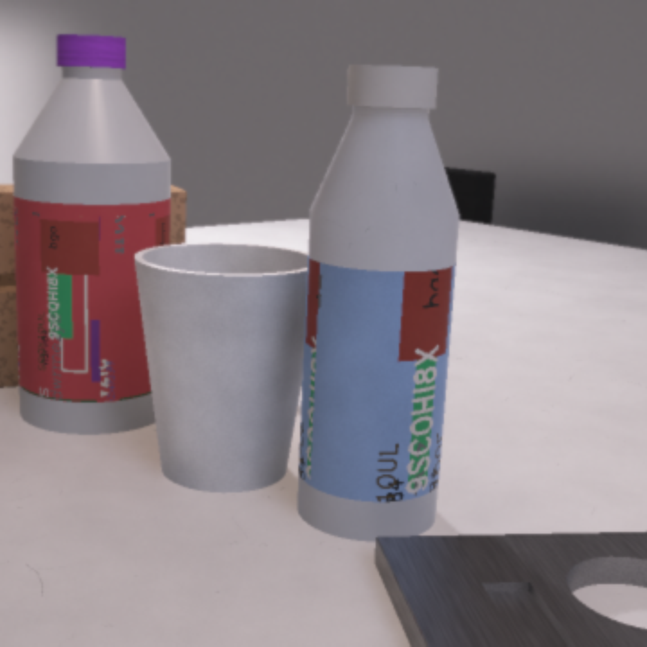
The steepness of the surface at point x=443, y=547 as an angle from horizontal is 0°.
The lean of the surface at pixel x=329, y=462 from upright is 0°.
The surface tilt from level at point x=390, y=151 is 68°.
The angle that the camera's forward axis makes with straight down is 76°.
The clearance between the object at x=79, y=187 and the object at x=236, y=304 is 0.022 m.
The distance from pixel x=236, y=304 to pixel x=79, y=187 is 0.102 m.
